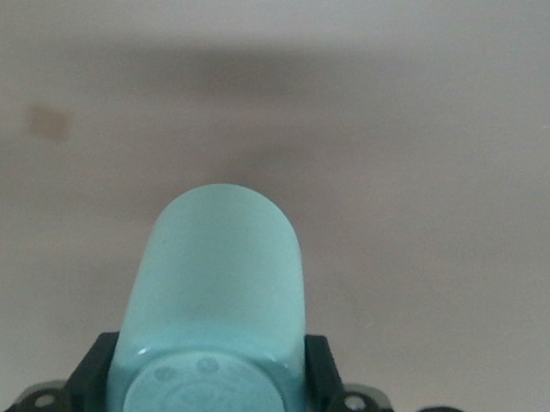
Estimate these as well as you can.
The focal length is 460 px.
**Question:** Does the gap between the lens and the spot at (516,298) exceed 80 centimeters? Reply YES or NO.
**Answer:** NO

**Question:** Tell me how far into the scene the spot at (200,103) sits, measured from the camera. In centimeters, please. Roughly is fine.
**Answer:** about 31 centimeters

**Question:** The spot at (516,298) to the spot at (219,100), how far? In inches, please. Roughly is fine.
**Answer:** about 11 inches

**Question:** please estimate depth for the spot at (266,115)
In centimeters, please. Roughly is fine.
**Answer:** about 32 centimeters

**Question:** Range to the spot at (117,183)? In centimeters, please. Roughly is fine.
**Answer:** about 34 centimeters

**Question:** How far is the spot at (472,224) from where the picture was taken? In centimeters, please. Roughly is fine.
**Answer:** about 36 centimeters

